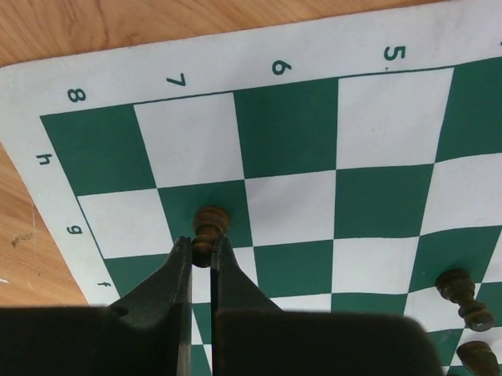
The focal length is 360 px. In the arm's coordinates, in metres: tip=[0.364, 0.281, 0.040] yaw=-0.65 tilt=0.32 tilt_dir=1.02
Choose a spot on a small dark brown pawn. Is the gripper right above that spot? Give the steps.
Small dark brown pawn: at (455, 285)
Spot straight below the gripper: (208, 222)
Error right in the picture ≈ 0.117 m
Error up in the picture ≈ -0.029 m
Picture right, in the arm's axes = (cos(yaw), sin(yaw)) = (cos(-0.65), sin(-0.65)) = (0.796, -0.605)
Picture up, in the arm's axes = (-sin(yaw), cos(yaw)) = (0.605, 0.796)
Move = error right · picture right + error up · picture up = 0.117 · (0.796, -0.605) + (-0.029) · (0.605, 0.796) = (0.076, -0.094) m
New position = tip + move = (0.364, 0.281) + (0.076, -0.094) = (0.440, 0.187) m
Length of the move = √(0.076² + (-0.094)²) = 0.121 m
Lined up (within 0.02 m)? 0.121 ≥ 0.02, so no
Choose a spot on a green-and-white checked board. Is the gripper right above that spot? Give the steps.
Green-and-white checked board: at (369, 129)
Spot straight below the gripper: (208, 222)
Error right in the picture ≈ 0.061 m
Error up in the picture ≈ 0.047 m
Picture right, in the arm's axes = (cos(yaw), sin(yaw)) = (cos(-0.65), sin(-0.65)) = (0.796, -0.605)
Picture up, in the arm's axes = (-sin(yaw), cos(yaw)) = (0.605, 0.796)
Move = error right · picture right + error up · picture up = 0.061 · (0.796, -0.605) + 0.047 · (0.605, 0.796) = (0.077, 0.001) m
New position = tip + move = (0.364, 0.281) + (0.077, 0.001) = (0.441, 0.282) m
Length of the move = √(0.077² + 0.001²) = 0.077 m
Lined up (within 0.02 m)? 0.077 ≥ 0.02, so no
